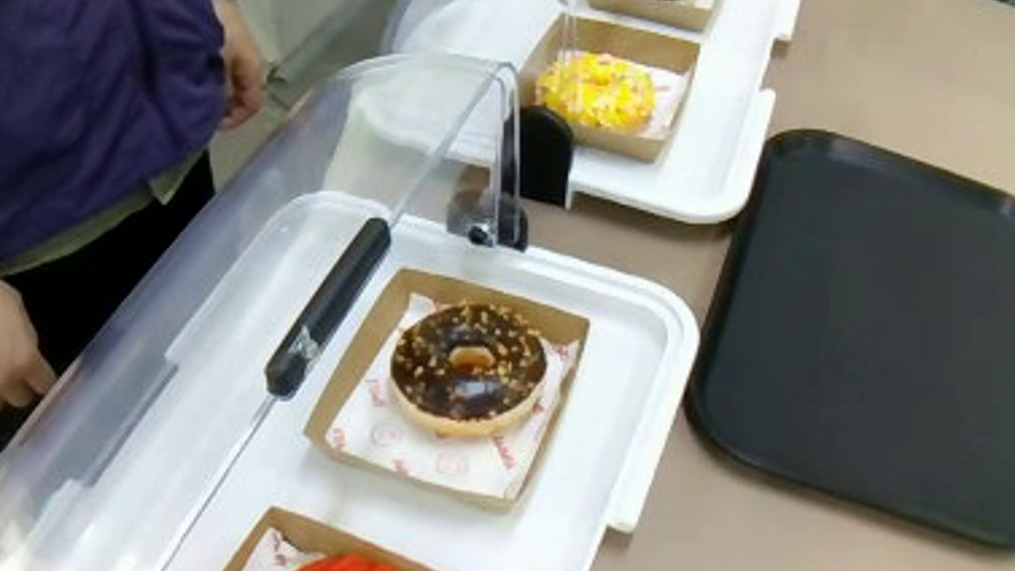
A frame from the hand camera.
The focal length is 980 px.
**Question:** Determine the physical width of the chocolate donut at <469, 364>. No need to be exact.
**Answer:** The physical width of the chocolate donut at <469, 364> comes out to 9 centimetres.

